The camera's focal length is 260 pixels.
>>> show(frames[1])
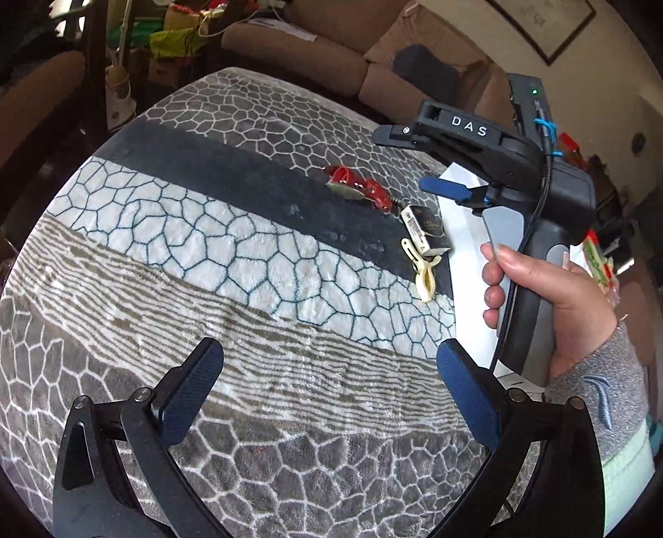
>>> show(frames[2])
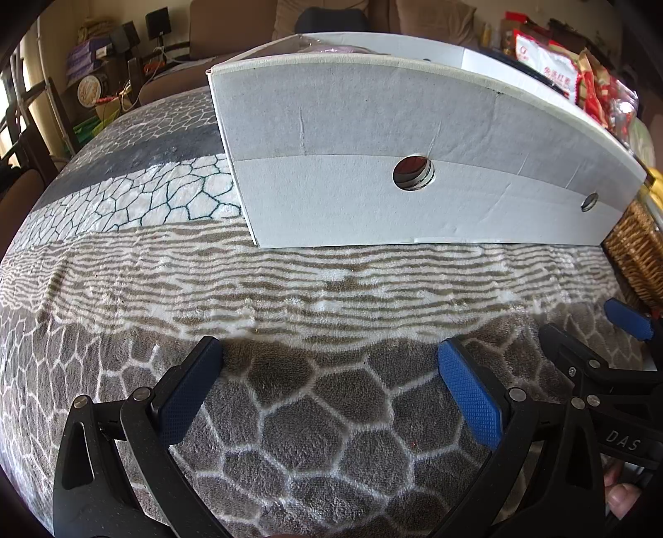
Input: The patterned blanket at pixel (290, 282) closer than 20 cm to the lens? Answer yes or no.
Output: yes
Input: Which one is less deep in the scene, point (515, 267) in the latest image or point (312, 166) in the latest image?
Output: Closer: point (312, 166) in the latest image
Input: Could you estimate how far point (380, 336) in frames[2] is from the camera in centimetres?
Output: Maybe 11.3 cm.
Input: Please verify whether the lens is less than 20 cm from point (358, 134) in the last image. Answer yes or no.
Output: yes
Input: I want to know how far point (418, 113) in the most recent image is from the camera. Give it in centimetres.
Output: Looks like 8.0 cm.
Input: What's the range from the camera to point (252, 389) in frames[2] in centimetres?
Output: 9.7 cm.
